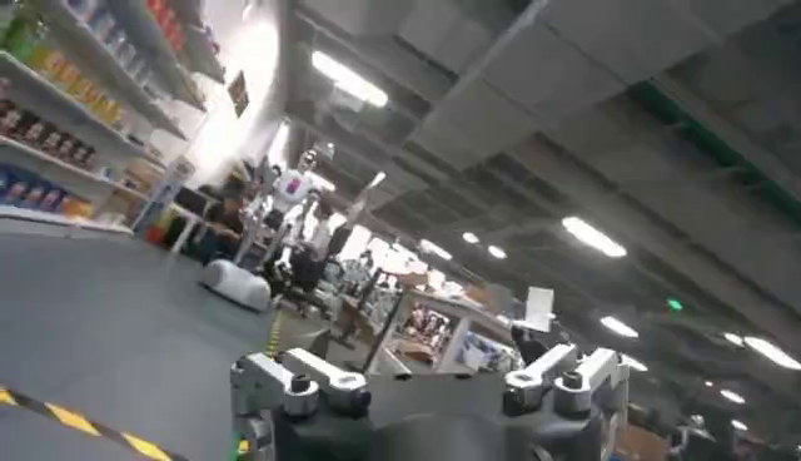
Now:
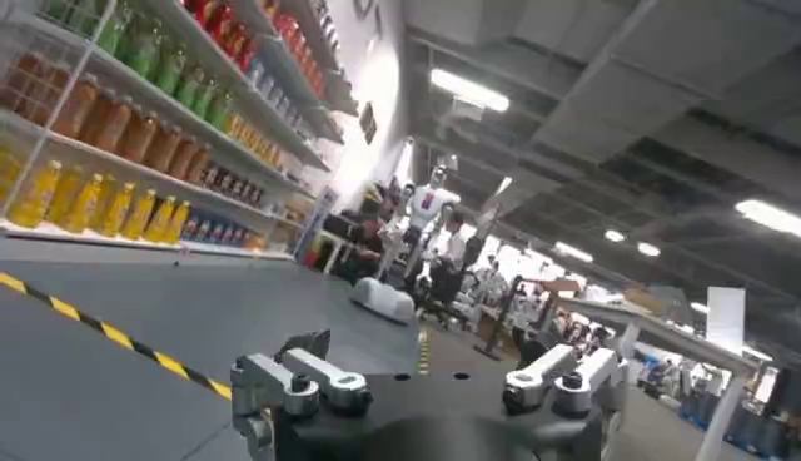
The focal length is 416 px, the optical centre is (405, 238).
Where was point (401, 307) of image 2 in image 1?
[255, 293]
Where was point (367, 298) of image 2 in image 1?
[217, 282]
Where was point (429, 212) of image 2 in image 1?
[295, 197]
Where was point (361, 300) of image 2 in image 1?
[210, 283]
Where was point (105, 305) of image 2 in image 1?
out of view
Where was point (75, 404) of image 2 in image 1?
out of view
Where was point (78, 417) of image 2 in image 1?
out of view
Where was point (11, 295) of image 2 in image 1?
out of view
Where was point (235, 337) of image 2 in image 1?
[23, 319]
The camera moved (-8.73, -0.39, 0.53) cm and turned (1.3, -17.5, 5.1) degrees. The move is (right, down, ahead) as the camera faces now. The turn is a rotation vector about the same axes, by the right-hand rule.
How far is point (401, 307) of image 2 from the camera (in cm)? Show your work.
Match in image 1: (255, 293)
Lens distortion: small
Corrected for the turn = (255, 293) rotated by (-1.3, 17.5, -5.1) degrees = (393, 306)
Disparity in x = 393 - 401 = -8 px, too small to triangulate
Estimated depth: about 438.1 cm
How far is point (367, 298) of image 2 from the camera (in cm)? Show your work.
Match in image 1: (217, 282)
Lens distortion: small
Corrected for the turn = (217, 282) rotated by (-1.3, 17.5, -5.1) degrees = (359, 298)
Disparity in x = 359 - 367 = -8 px, too small to triangulate
Estimated depth: about 435.0 cm
